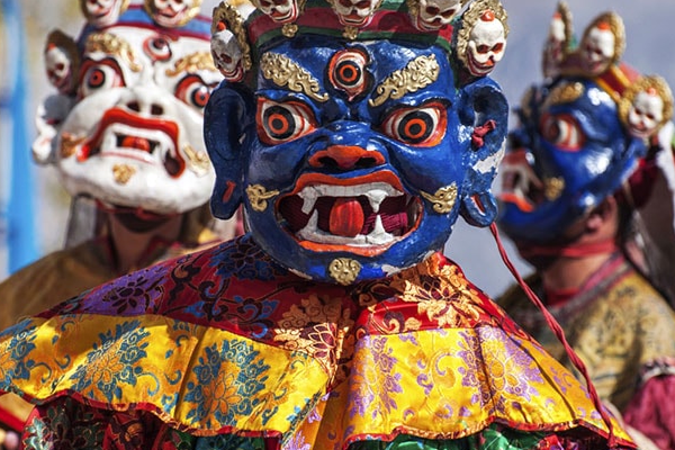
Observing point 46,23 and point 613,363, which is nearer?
point 613,363

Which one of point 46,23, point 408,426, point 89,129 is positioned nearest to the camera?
point 408,426

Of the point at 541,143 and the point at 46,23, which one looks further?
the point at 46,23

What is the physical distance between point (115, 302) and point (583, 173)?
3186mm

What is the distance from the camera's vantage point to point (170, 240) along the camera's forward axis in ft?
29.1

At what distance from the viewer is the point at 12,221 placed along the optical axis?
14070 millimetres

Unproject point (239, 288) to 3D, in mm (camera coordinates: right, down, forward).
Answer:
(-190, 122, 6577)

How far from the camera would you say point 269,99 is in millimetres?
6394

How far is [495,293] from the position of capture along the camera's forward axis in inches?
409

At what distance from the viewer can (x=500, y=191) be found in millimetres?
10134

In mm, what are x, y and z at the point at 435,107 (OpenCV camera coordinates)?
(184, -220, 6391)

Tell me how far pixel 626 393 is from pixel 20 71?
6327mm

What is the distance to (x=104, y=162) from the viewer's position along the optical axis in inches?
332

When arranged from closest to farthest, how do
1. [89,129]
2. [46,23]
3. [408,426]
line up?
[408,426] < [89,129] < [46,23]

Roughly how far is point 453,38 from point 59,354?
98 cm

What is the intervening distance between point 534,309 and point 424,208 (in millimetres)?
3407

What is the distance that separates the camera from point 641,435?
898 centimetres

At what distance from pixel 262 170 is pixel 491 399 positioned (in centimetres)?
60

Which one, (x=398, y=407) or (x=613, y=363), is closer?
(x=398, y=407)

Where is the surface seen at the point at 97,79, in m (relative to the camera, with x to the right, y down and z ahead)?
(-0.61, -0.37, 8.66)

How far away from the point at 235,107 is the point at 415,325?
23.0 inches

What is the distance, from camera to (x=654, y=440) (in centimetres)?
918

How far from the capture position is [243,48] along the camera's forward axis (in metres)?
6.60
